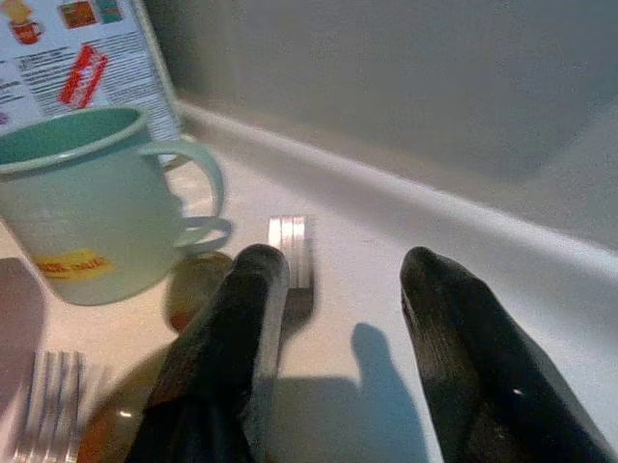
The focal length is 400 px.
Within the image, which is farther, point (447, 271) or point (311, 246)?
point (311, 246)

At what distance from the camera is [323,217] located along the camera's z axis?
0.234m

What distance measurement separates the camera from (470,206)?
0.555 ft

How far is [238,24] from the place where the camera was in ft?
0.841

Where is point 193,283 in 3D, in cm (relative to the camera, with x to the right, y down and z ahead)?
(-6.1, 2.6, 20.0)

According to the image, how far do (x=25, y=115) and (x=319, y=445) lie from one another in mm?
267

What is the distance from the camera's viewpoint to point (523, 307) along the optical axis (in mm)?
156

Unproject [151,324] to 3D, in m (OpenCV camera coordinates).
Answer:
(-0.075, 0.044, 0.183)

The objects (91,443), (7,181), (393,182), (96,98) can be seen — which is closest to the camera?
(91,443)

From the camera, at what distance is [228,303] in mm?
71

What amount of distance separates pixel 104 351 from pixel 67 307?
1.88 inches

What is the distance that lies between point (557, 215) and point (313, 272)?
10.8cm

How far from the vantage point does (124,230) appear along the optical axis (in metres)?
0.187

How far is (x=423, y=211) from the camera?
186 mm

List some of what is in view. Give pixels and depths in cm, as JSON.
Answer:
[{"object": "green mug", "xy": [82, 199], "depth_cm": 17.0}]

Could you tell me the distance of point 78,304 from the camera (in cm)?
20.1

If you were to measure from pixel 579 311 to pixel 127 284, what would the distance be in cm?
19.8

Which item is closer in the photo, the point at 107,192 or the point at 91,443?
the point at 91,443
